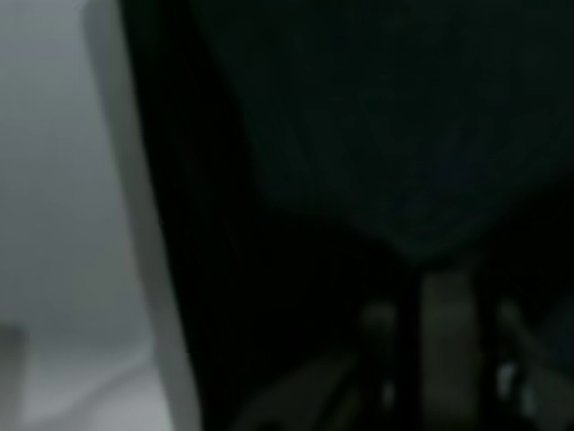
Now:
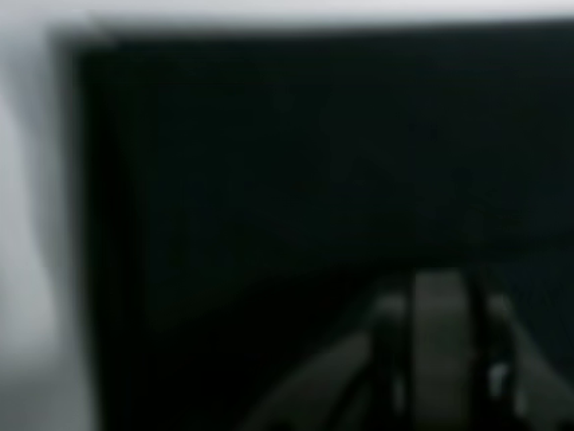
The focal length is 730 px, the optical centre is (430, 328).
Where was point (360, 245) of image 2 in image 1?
[462, 211]
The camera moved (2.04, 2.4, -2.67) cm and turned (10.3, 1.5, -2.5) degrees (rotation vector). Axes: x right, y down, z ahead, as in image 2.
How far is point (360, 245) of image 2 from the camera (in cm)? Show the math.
In image 1: (462, 211)
Lens distortion: small
Corrected for the turn = (462, 211) rotated by (-10.3, -1.5, 2.5) degrees = (445, 344)
Shift in y = 344 - 245 = 99 px
Pixels from centre = 344 - 328 = 16 px
Depth = (focal length × move down - pixels from centre × move ahead) / shift = (730 × 2.4 - 16 × (-2.67)) / 99 = (1752 - (-42.72)) / 99 = 1794.72 / 99 = 18.1 cm
